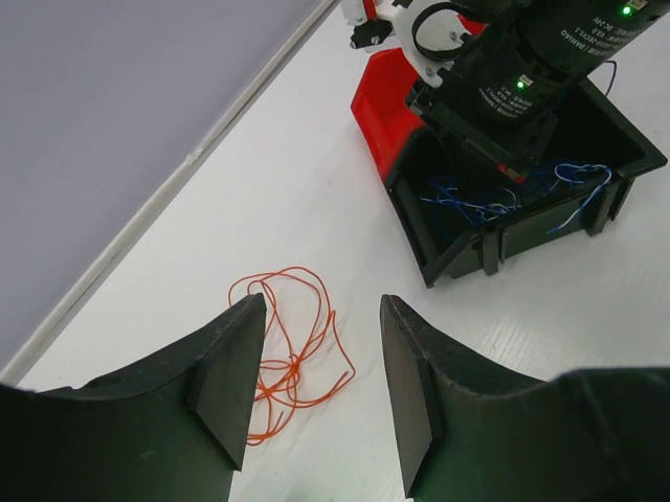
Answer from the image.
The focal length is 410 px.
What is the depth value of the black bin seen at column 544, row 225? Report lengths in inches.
12.2 inches

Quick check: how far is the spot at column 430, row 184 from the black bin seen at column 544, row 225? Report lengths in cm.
11.2 centimeters

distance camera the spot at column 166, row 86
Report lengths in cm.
51.4 centimeters

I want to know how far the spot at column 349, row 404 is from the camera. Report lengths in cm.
34.3 centimeters

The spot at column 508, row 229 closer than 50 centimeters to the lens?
yes

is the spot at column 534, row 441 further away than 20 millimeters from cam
yes

